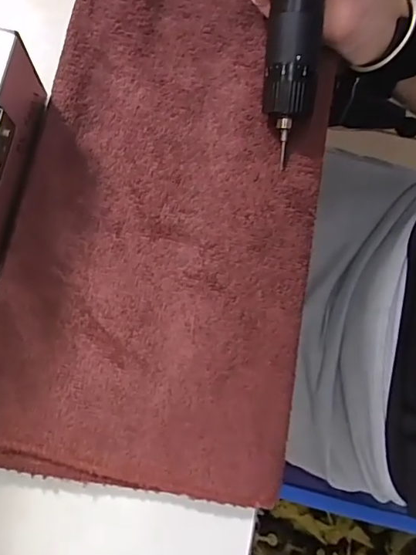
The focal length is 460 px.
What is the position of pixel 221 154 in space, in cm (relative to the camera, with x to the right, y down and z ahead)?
(0.9, -8.5, 30.4)

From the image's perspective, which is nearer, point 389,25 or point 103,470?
point 103,470

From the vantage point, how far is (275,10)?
27.2 cm

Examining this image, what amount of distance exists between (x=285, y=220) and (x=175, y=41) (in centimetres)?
14.9

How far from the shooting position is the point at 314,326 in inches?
17.88

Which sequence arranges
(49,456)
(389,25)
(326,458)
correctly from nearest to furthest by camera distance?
(49,456) < (389,25) < (326,458)

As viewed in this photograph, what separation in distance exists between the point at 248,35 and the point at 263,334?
21.1cm

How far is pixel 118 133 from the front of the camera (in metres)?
0.296

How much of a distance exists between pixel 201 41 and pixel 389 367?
30.4 centimetres

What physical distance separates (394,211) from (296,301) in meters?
0.218

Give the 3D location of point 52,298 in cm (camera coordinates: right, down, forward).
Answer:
(-9.7, 1.2, 28.2)

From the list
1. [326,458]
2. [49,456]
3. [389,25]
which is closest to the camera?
[49,456]

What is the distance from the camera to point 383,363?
0.412 metres

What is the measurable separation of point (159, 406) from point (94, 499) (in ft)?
0.209

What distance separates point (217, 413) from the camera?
29.2 cm

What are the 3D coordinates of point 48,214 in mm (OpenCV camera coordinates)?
(-103, -41, 282)

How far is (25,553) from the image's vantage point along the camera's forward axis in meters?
0.282

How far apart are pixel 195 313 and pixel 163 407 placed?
5.9 centimetres

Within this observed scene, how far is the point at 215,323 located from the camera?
0.973ft

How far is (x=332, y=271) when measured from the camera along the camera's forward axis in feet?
1.503

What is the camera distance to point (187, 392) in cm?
29.1

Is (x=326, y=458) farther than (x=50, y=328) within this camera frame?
Yes

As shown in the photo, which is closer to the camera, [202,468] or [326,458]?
[202,468]
